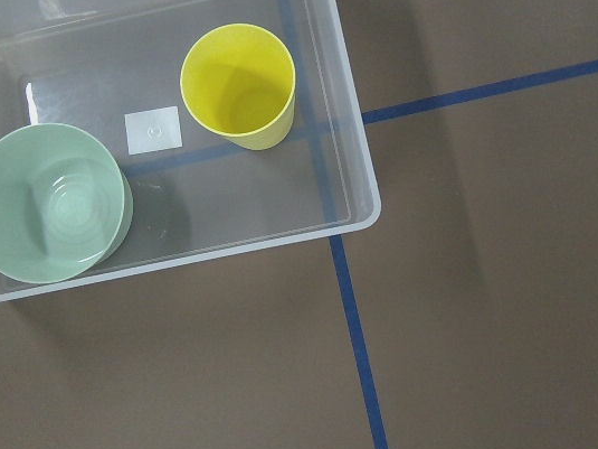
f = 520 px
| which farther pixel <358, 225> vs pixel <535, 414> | pixel <535, 414> |
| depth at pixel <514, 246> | 0.396m |
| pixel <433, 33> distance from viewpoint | 0.419m |
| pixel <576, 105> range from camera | 0.403m |
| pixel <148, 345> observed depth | 0.413m |
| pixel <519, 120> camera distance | 0.406m |
